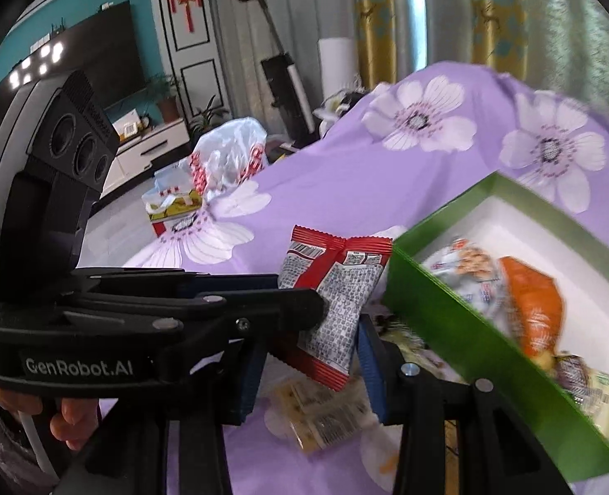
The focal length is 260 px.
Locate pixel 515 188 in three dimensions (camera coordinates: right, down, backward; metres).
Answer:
(0.237, -0.071, -0.208)

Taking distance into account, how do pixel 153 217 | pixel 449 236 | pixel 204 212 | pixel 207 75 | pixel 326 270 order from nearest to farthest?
1. pixel 326 270
2. pixel 449 236
3. pixel 204 212
4. pixel 153 217
5. pixel 207 75

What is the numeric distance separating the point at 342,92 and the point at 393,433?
1.097 metres

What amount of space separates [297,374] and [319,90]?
1362mm

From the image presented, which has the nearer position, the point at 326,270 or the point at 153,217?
the point at 326,270

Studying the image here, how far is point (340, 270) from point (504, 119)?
18.61 inches

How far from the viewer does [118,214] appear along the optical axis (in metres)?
1.509

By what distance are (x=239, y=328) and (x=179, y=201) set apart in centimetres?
68.5

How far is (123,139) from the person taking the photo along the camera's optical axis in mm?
1453

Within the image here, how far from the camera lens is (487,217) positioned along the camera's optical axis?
0.261 meters

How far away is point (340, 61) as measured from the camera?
0.823 metres

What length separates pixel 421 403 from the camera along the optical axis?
55 mm

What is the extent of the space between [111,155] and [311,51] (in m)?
1.378

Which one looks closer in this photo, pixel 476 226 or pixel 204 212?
pixel 476 226

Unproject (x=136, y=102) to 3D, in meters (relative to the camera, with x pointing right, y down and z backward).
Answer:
(-1.346, -1.162, -1.452)

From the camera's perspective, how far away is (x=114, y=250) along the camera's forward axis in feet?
3.962

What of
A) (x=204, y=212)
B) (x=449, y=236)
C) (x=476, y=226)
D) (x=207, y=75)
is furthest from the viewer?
(x=207, y=75)

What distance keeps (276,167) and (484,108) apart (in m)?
0.420

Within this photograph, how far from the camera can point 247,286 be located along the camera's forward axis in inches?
5.07

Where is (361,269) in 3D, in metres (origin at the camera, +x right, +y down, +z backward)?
(0.028, 0.011, -0.123)

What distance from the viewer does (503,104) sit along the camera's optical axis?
30.7 centimetres

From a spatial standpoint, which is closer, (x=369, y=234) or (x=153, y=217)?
(x=369, y=234)

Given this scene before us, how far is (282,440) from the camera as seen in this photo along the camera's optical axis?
5.37 inches
